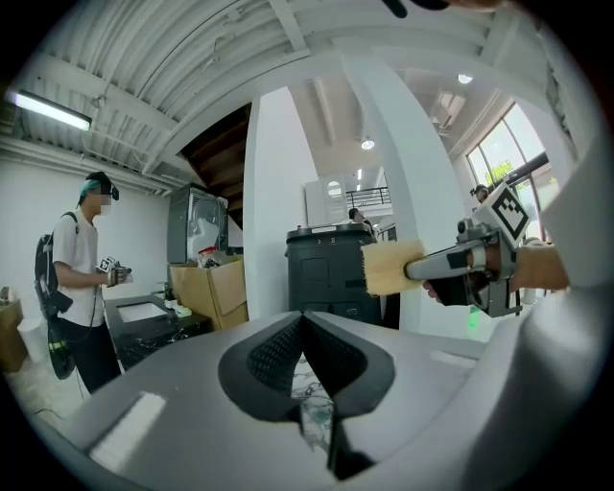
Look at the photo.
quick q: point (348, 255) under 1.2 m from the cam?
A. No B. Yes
B.
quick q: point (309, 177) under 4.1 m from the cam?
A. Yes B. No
A.
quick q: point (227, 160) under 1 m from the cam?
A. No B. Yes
A.
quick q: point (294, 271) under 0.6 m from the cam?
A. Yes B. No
B.
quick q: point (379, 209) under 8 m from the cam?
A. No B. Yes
B.
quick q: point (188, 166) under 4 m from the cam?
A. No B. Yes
B.
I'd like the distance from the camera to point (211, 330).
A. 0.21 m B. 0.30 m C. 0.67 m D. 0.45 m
C.
